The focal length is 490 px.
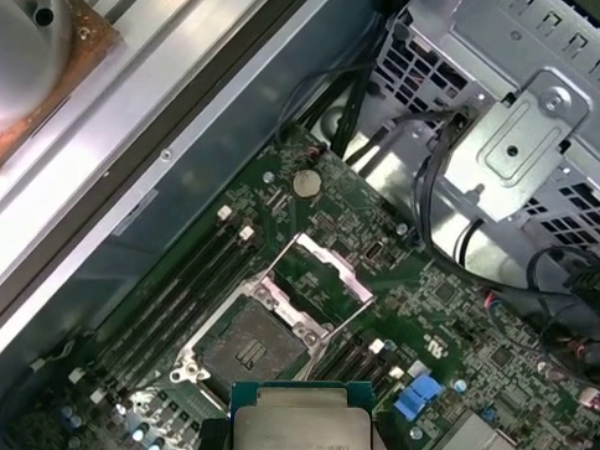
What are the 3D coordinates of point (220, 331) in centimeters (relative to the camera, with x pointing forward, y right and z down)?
(33.6, -5.5, 7.4)

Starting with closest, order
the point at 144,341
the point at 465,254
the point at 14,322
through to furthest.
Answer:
the point at 14,322 < the point at 144,341 < the point at 465,254

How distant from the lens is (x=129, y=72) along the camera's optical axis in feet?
1.22

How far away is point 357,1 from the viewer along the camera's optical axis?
275 millimetres

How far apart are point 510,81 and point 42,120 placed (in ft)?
1.06

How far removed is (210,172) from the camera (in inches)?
11.08

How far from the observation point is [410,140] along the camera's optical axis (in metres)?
0.37

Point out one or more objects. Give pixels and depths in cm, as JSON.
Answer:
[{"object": "motherboard", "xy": [444, 301], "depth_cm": 34.7}]

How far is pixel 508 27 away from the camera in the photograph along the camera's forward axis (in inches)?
11.15

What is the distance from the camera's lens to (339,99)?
375 millimetres

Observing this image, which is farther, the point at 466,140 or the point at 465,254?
the point at 465,254

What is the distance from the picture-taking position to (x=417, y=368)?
13.39 inches

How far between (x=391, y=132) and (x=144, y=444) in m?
0.28

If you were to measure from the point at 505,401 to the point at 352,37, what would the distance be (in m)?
0.27

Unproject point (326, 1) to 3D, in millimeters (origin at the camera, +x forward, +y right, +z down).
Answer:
(210, 11, -93)

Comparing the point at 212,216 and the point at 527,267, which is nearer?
the point at 212,216

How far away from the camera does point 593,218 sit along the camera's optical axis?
12.08 inches

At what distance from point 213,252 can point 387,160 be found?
0.14 meters
